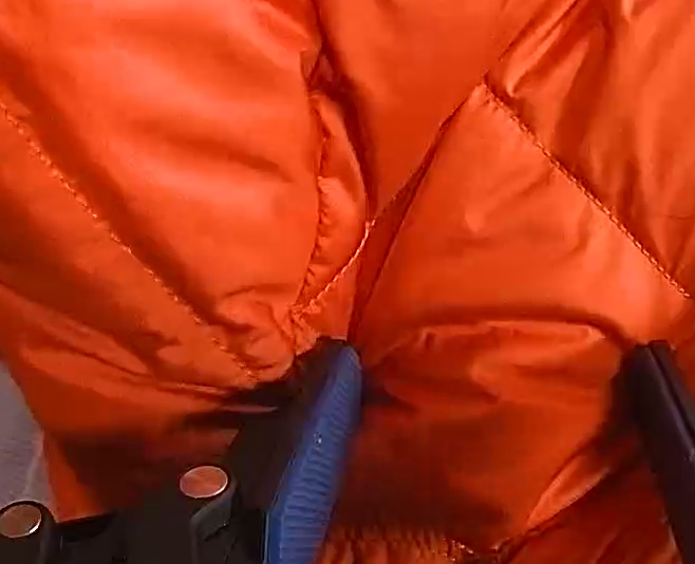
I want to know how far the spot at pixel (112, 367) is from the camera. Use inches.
4.2

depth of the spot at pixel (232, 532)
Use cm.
7.8

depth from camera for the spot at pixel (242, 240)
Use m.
0.101

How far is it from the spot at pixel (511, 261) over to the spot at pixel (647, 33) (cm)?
4.4

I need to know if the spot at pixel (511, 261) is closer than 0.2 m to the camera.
Yes

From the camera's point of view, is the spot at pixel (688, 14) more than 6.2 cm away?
Yes

